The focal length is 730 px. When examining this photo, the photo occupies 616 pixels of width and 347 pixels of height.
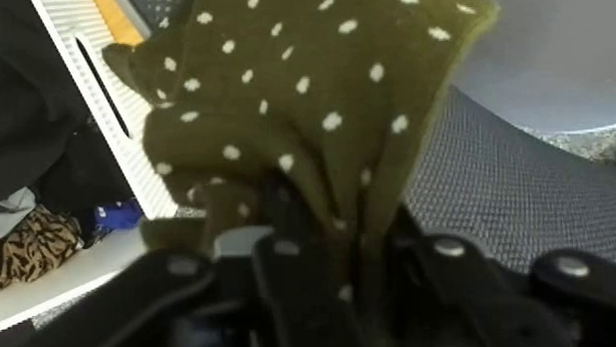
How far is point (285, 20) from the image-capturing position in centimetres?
17.9

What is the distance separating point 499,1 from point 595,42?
0.081m

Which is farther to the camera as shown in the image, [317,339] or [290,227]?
[290,227]

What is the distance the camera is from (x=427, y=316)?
13.2 cm

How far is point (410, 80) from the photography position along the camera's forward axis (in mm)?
155

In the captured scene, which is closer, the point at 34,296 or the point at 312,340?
the point at 312,340

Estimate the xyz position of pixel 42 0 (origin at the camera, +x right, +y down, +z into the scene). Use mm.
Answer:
(-208, -136, 545)

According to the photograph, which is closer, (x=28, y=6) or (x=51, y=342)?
(x=51, y=342)

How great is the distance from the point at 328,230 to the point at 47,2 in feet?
1.584

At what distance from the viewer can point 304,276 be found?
0.395ft

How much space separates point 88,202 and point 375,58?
1.851 ft

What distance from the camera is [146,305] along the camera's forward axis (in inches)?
4.29

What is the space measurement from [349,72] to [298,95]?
1.3 cm

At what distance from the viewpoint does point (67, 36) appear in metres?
0.564

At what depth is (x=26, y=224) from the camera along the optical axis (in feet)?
2.318

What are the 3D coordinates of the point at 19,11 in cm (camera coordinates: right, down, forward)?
(-24.7, -13.9, 59.1)

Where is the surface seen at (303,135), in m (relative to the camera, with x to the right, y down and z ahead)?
(-0.001, -0.009, 0.163)

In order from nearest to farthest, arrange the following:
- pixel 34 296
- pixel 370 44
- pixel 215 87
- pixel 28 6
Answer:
1. pixel 370 44
2. pixel 215 87
3. pixel 28 6
4. pixel 34 296

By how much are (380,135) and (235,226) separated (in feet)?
0.118

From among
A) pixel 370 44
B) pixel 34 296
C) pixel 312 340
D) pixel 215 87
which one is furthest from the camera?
pixel 34 296

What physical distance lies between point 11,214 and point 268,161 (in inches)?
23.38

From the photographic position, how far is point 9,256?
0.717 metres

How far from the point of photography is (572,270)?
0.424ft
